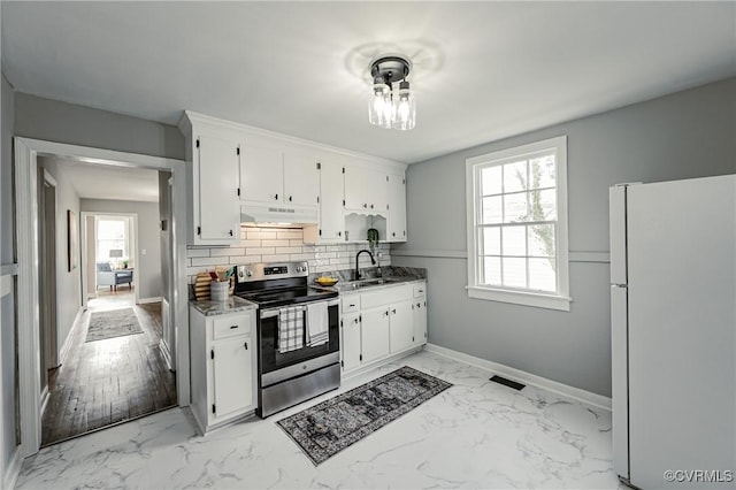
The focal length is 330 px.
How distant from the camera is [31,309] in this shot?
231cm

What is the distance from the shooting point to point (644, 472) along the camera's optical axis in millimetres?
1881

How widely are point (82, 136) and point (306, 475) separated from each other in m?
2.91

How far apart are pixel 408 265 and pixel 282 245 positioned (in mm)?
1787

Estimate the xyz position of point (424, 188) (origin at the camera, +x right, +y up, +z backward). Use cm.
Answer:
(74, 74, -426)

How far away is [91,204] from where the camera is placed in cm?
771

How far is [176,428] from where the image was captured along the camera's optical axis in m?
2.60

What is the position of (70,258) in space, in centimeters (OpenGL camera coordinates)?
(-496, -22, -548)

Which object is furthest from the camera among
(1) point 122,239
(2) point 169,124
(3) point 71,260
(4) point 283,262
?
(1) point 122,239

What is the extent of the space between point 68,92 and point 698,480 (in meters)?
4.47

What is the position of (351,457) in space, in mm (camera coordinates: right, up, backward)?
(-113, -1432, -2215)

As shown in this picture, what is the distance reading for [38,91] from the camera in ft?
7.39

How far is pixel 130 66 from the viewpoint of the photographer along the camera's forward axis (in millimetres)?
1952

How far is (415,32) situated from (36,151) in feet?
8.90

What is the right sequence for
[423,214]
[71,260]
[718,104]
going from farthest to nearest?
1. [71,260]
2. [423,214]
3. [718,104]

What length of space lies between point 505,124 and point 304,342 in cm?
271

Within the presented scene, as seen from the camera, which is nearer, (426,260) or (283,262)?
(283,262)

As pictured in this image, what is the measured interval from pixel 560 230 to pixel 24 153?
4.26 m

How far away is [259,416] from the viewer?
2730 millimetres

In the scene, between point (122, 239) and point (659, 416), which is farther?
point (122, 239)

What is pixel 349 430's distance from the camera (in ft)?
8.20

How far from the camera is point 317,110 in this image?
104 inches
